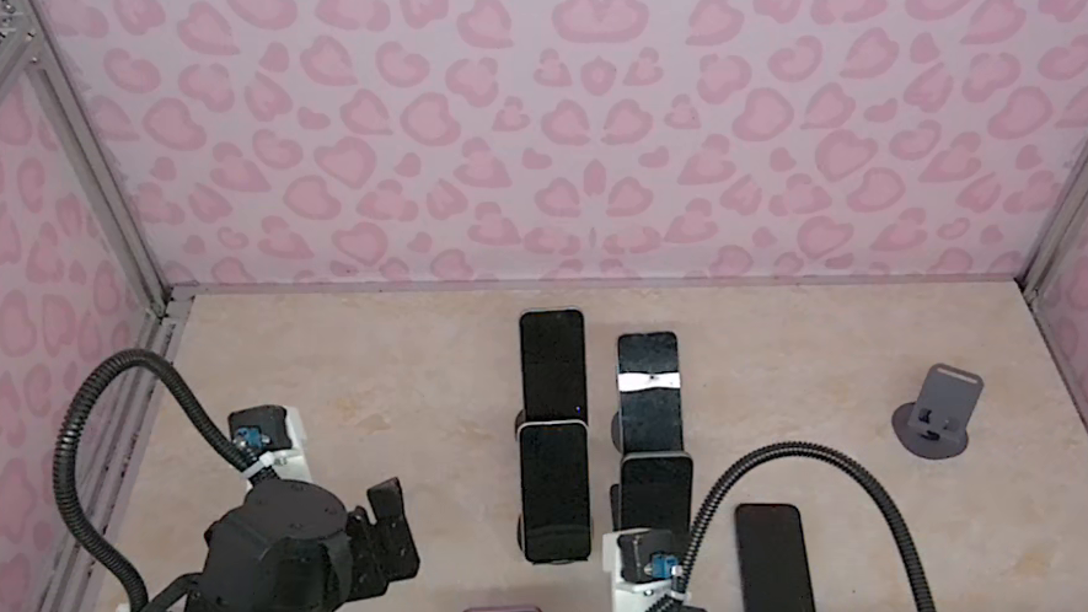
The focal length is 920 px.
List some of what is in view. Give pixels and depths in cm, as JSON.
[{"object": "diagonal aluminium frame bar", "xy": [0, 49], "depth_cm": 89.2}]
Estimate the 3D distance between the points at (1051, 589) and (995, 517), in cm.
9.3
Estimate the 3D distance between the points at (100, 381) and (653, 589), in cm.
34.7
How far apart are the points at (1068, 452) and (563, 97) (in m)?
0.716
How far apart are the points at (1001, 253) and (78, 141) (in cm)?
116.6
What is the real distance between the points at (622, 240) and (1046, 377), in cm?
55.8
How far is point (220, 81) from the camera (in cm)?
102.6
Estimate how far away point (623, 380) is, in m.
1.021
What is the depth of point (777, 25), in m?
0.990
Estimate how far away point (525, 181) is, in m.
1.140
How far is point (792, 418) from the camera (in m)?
1.092
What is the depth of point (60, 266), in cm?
105.5
